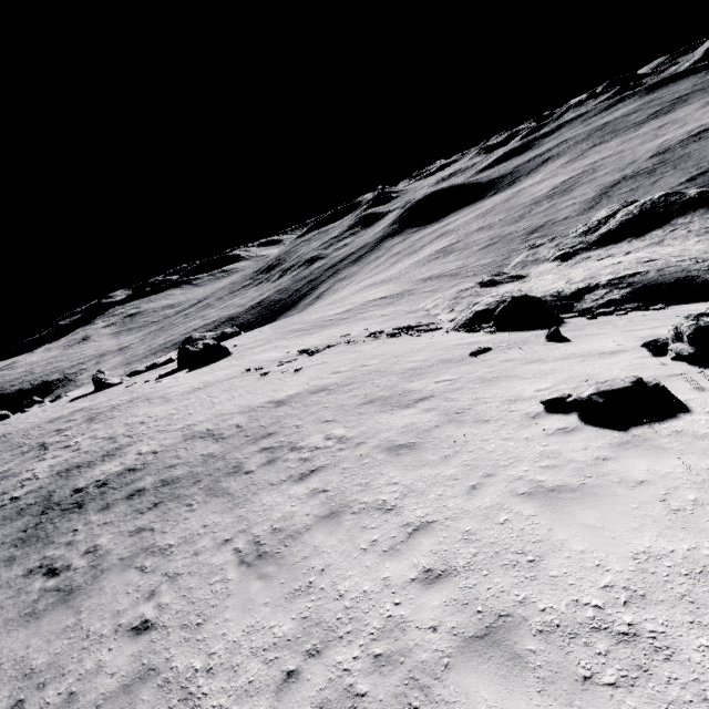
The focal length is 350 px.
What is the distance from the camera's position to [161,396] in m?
26.6

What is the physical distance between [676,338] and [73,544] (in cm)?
1755

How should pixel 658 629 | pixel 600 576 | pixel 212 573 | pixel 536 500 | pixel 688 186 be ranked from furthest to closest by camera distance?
pixel 688 186 → pixel 212 573 → pixel 536 500 → pixel 600 576 → pixel 658 629

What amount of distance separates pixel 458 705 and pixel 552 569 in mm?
1882

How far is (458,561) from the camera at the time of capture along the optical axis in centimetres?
526

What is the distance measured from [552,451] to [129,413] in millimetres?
25910

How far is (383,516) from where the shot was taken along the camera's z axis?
7074 mm

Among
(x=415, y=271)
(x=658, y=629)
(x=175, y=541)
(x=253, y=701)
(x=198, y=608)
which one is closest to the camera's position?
(x=658, y=629)

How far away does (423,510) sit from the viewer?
264 inches

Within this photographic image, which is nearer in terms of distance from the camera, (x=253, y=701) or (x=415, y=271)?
(x=253, y=701)

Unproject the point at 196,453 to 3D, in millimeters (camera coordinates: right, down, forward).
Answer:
(-6269, 3937, 14078)

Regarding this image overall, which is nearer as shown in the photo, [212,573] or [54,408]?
[212,573]

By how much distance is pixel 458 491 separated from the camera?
268 inches

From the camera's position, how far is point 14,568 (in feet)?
36.3

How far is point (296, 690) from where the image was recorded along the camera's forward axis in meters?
4.56

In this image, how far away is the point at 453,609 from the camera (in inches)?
180

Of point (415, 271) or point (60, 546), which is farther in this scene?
point (415, 271)

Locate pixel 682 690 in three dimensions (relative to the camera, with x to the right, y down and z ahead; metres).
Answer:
(2.76, 2.83, 2.98)

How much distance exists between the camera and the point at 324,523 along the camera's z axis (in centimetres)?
759

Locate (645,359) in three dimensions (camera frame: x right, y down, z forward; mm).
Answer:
(7415, 127, 9039)

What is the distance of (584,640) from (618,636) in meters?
0.32

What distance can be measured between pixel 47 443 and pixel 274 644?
27.3m

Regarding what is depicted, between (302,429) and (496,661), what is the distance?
31.5 feet
